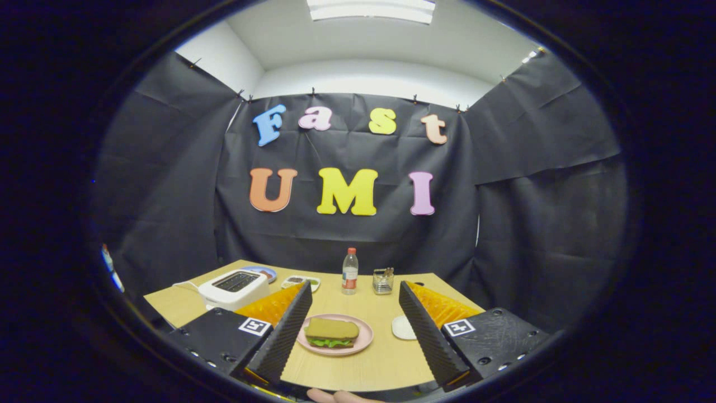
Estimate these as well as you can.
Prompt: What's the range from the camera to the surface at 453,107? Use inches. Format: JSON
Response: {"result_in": 45.6}

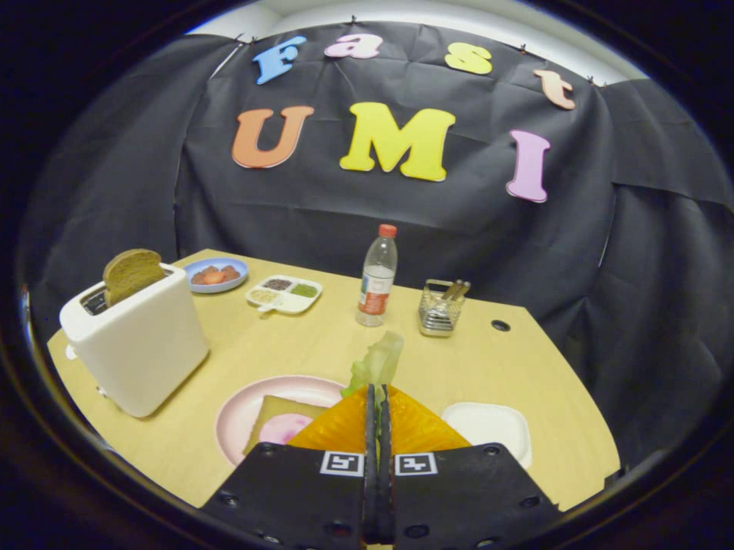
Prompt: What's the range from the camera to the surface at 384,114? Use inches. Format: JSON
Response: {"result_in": 26.6}

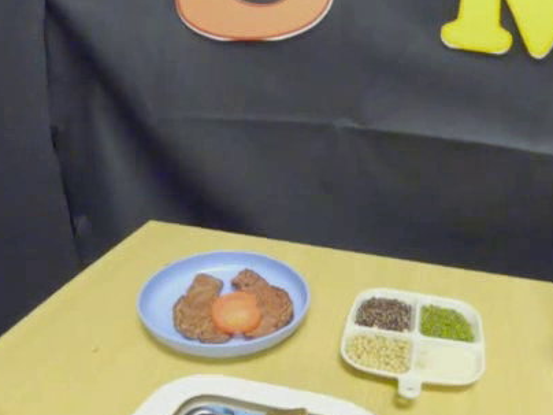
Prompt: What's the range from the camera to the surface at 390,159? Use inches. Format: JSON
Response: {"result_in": 28.2}

